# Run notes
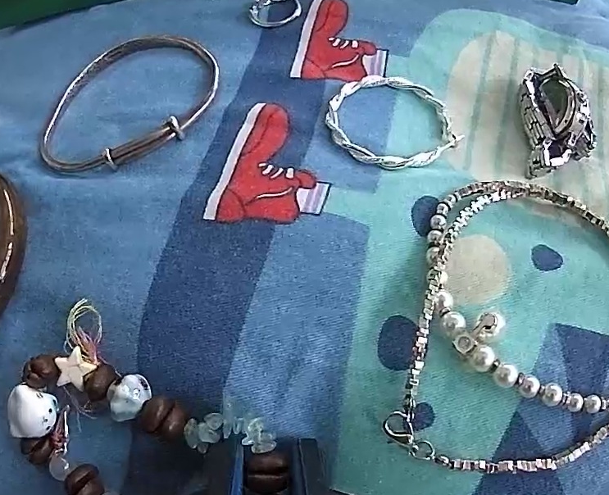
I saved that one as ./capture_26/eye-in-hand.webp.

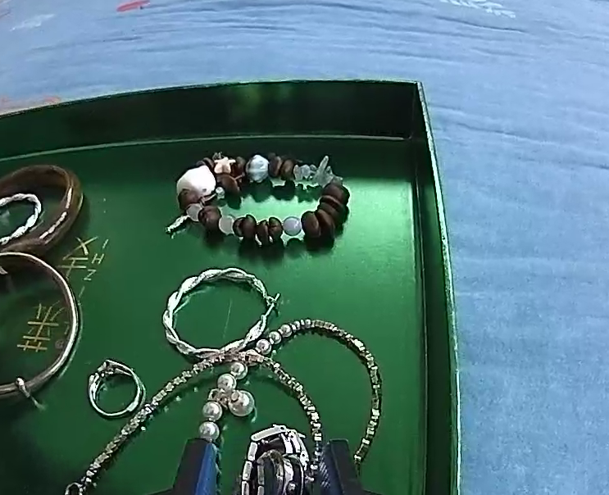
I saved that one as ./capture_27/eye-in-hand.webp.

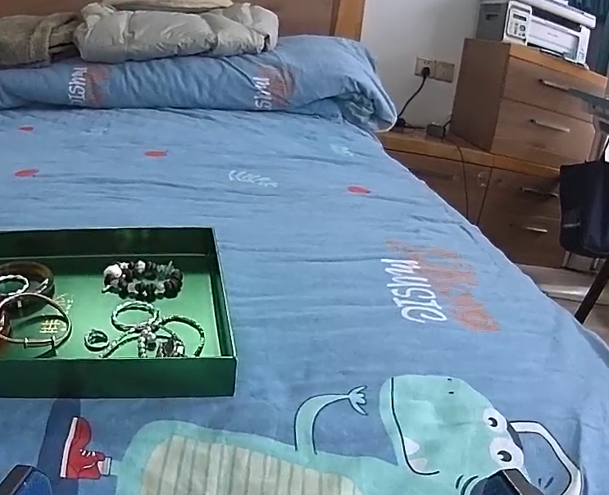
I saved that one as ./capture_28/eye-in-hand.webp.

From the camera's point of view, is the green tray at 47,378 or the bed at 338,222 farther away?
the bed
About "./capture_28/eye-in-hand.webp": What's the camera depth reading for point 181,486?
approx. 26.9 cm
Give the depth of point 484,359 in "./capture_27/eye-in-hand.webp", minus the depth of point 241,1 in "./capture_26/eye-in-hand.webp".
-3.5 cm
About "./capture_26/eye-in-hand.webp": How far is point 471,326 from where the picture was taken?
approx. 11.1 cm
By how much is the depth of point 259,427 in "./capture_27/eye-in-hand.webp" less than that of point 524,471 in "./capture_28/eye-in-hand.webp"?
15.7 cm
